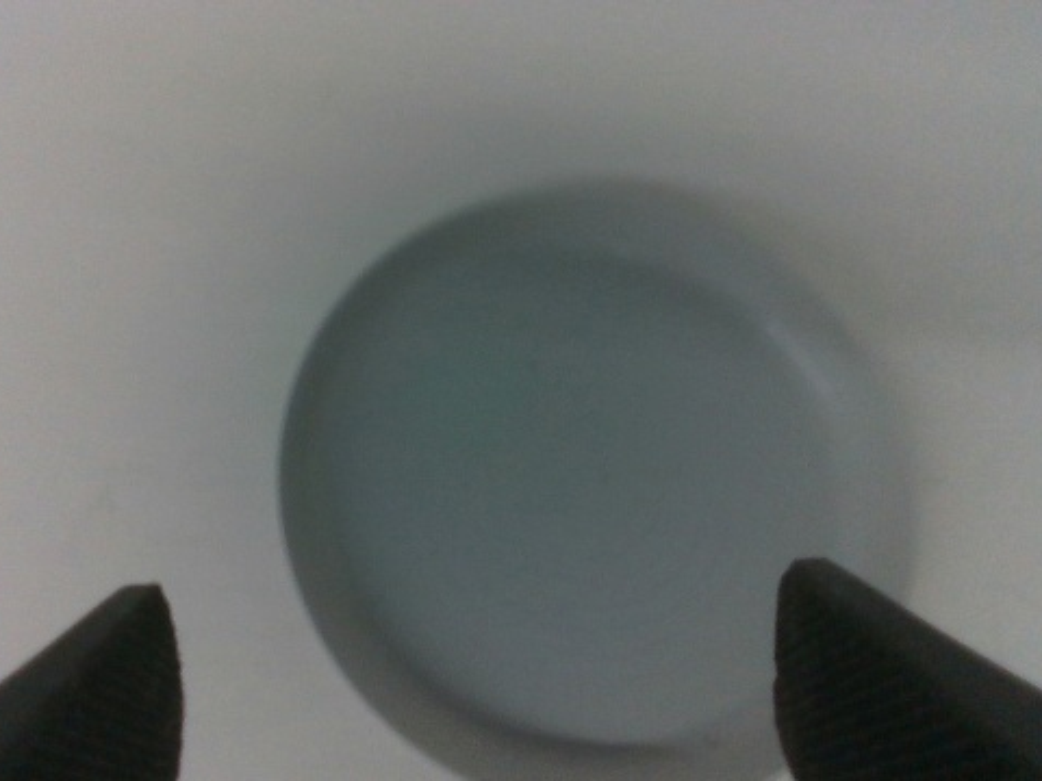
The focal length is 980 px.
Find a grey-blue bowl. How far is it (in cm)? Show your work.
Position in the image: (574, 469)
Endpoints: (278, 481), (910, 481)
Size in pixels = 910 − 278 = 632 px
Actual size ≈ 19.5 cm
Distance = focal length × actual size ÷ size in pixels = 980 × 19.5 ÷ 632 = 30.2 cm
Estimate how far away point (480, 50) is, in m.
0.346
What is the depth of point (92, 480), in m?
0.283
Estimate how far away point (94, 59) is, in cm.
32.8
